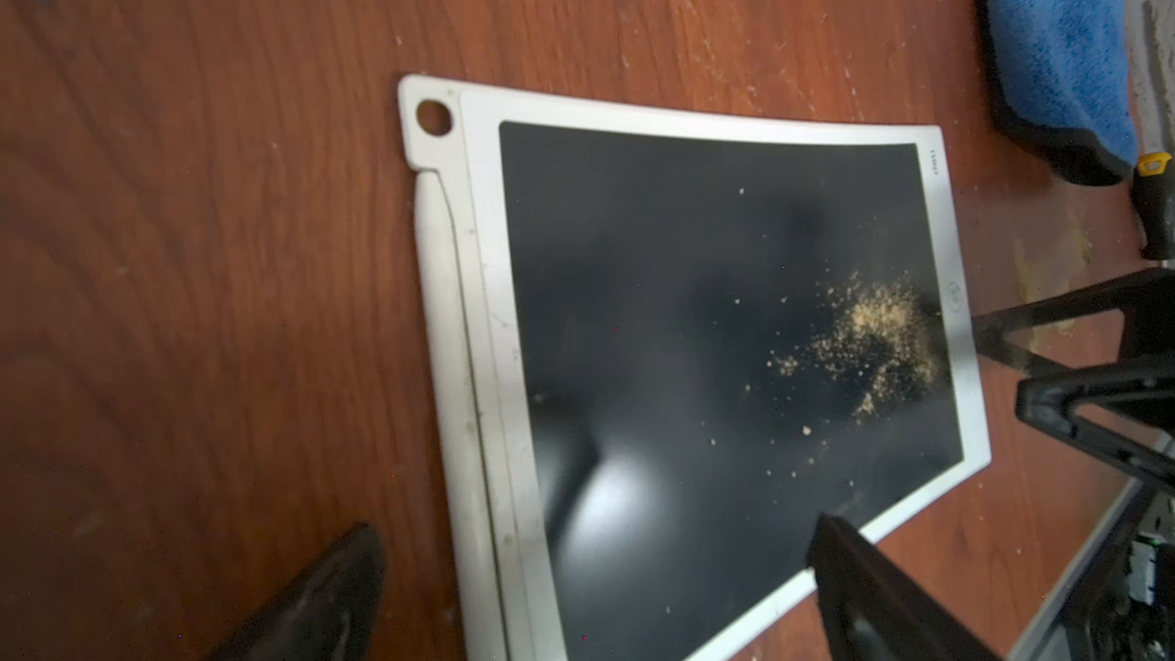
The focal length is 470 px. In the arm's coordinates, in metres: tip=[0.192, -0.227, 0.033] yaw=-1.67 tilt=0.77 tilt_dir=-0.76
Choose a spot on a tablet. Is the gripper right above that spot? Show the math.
Tablet: at (702, 346)
Going straight down, the gripper lands at: (556, 502)
Error right in the image: about 0.048 m
Error up in the image: about 0.034 m
Image right, in the arm's axes = (cos(yaw), sin(yaw)) = (cos(-1.67), sin(-1.67)) = (-0.099, -0.995)
Image up, in the arm's axes = (-sin(yaw), cos(yaw)) = (0.995, -0.099)
Move = error right * image right + error up * image up = 0.048 * (-0.099, -0.995) + 0.034 * (0.995, -0.099) = (0.029, -0.051) m
Goal = tip + move = (0.192, -0.227) + (0.029, -0.051) = (0.221, -0.278) m
Distance to move = sqrt(0.029^2 + (-0.051)^2) = 0.059 m
Lined up (within 0.02 m)? 0.059 >= 0.02, so no
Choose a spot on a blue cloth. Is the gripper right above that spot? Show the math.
Blue cloth: at (1056, 5)
Going straight down, the gripper lands at: (556, 502)
Error right in the image: about 0.311 m
Error up in the image: about 0.215 m
Image right, in the arm's axes = (cos(yaw), sin(yaw)) = (cos(-1.67), sin(-1.67)) = (-0.099, -0.995)
Image up, in the arm's axes = (-sin(yaw), cos(yaw)) = (0.995, -0.099)
Move = error right * image right + error up * image up = 0.311 * (-0.099, -0.995) + 0.215 * (0.995, -0.099) = (0.183, -0.331) m
Goal = tip + move = (0.192, -0.227) + (0.183, -0.331) = (0.375, -0.558) m
Distance to move = sqrt(0.183^2 + (-0.331)^2) = 0.378 m
Lined up (within 0.02 m)? 0.378 >= 0.02, so no
